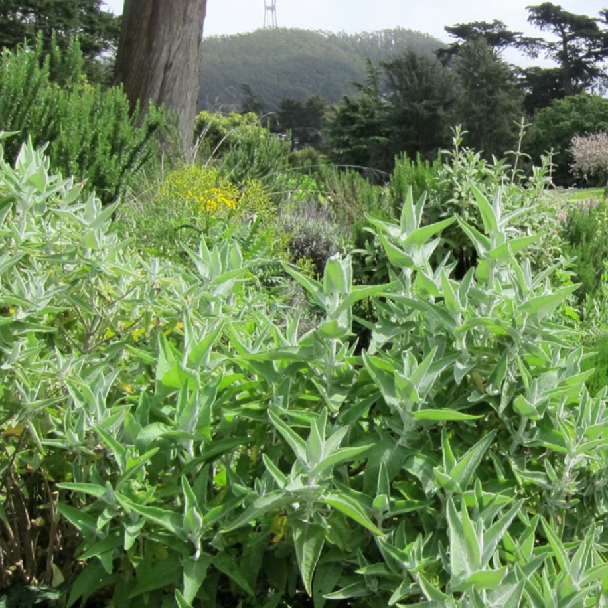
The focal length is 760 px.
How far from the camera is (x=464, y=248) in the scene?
534 cm

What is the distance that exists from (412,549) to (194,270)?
2.35 metres

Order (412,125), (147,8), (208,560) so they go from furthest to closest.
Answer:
(412,125) → (147,8) → (208,560)

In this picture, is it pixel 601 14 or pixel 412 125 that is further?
pixel 601 14

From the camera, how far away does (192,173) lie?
6.80 m

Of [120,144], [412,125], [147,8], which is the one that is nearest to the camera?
[120,144]

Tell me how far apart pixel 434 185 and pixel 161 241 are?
7.63ft

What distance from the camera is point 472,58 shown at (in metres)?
46.9

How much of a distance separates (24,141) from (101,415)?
5217mm

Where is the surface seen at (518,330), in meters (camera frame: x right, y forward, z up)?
(0.41, 1.44, -0.05)

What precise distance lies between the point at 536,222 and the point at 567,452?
469 cm

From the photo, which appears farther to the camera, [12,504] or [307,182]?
[307,182]

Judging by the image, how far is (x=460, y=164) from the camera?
642 cm

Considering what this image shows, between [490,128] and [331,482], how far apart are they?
4647 centimetres

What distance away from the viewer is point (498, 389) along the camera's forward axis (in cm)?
144

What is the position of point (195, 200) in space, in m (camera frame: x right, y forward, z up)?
(-0.91, 6.34, 0.86)

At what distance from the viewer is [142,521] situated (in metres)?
1.37

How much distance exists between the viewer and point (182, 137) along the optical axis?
32.7 feet

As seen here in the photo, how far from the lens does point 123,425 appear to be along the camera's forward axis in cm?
154

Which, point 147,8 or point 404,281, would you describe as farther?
point 147,8

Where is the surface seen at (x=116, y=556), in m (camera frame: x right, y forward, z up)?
(-0.38, 1.53, -0.51)

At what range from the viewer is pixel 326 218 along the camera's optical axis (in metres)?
9.40

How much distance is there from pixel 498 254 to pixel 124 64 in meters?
9.82
